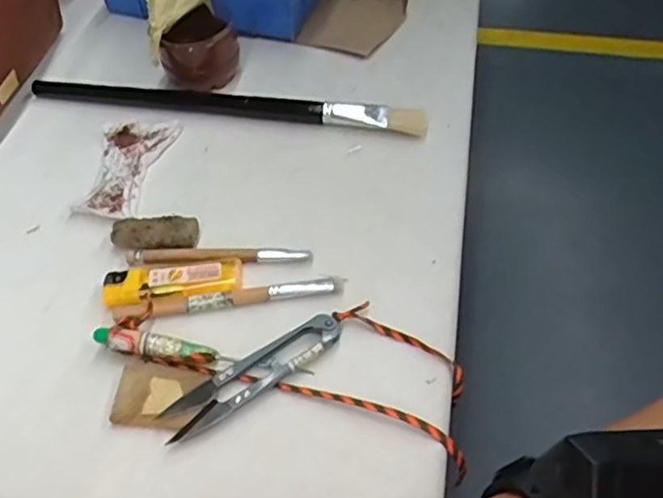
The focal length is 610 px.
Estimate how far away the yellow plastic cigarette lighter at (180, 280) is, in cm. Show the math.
Edges: (102, 290), (242, 270)
Real span across the view ≈ 8.2 cm
Span in pixels = √((242 − 102)² + (290 − 270)²) = 141 px
Depth = focal length × real span / span in pixels = 610 × 8.2 / 141 = 35.5 cm
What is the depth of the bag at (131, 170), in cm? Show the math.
Edges: (73, 210), (182, 127)
Real span across the view ≈ 9.5 cm
Span in pixels = √((182 − 73)² + (210 − 127)²) = 137 px
Depth = focal length × real span / span in pixels = 610 × 9.5 / 137 = 42.3 cm
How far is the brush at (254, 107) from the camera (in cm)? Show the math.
Edges: (33, 81), (429, 124)
Real span across the view ≈ 29.8 cm
Span in pixels = √((429 − 33)² + (124 − 81)²) = 398 px
Depth = focal length × real span / span in pixels = 610 × 29.8 / 398 = 45.7 cm
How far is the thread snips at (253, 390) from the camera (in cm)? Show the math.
Edges: (167, 442), (341, 330)
Real span across the view ≈ 10.8 cm
Span in pixels = √((341 − 167)² + (442 − 330)²) = 207 px
Depth = focal length × real span / span in pixels = 610 × 10.8 / 207 = 31.8 cm
